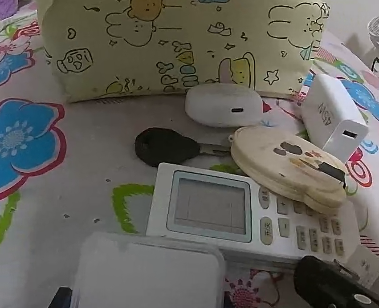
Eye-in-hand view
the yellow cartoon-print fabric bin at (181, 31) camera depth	165 millimeters
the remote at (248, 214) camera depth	128 millimeters
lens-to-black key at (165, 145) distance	169 millimeters
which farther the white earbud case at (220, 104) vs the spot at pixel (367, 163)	the spot at pixel (367, 163)
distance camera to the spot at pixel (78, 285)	85 millimeters
